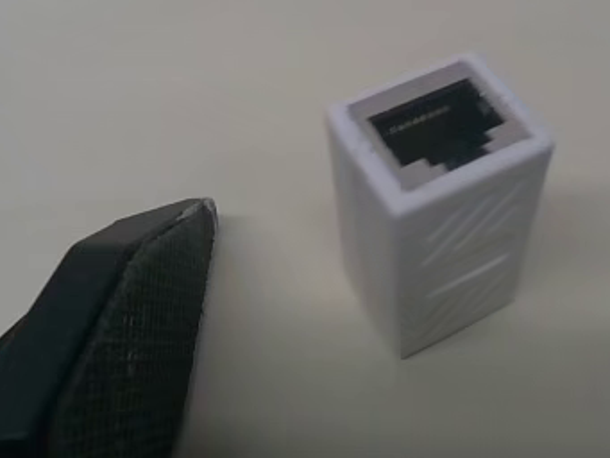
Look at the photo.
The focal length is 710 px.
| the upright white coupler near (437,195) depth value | 77 mm. |
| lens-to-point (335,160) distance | 91 mm. |
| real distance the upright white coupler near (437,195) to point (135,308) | 34 mm. |
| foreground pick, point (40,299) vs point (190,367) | Point (40,299). |
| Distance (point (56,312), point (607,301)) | 75 mm. |
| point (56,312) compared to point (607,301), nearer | Point (56,312). |
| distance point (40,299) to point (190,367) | 26 mm. |
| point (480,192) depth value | 80 mm. |
